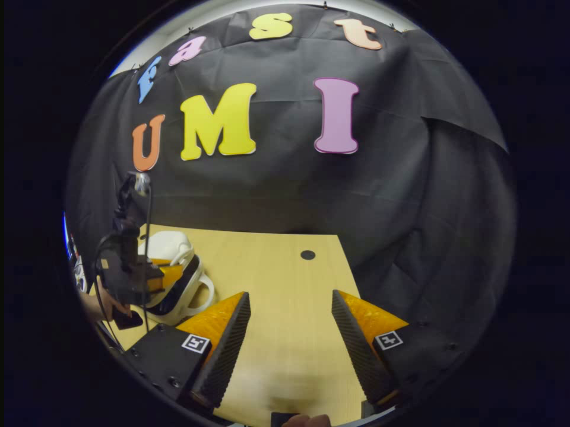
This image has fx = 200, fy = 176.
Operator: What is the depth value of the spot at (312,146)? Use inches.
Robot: Somewhere near 26.0 inches.
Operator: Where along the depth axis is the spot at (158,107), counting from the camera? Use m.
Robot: It's about 0.596 meters away.
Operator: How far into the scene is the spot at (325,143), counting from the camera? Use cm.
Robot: About 65.0 centimeters.
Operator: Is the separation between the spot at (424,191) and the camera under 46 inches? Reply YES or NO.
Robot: YES
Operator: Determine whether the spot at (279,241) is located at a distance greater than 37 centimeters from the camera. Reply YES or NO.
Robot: YES
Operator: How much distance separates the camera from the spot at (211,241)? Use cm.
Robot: I'd say 75.9 centimeters.
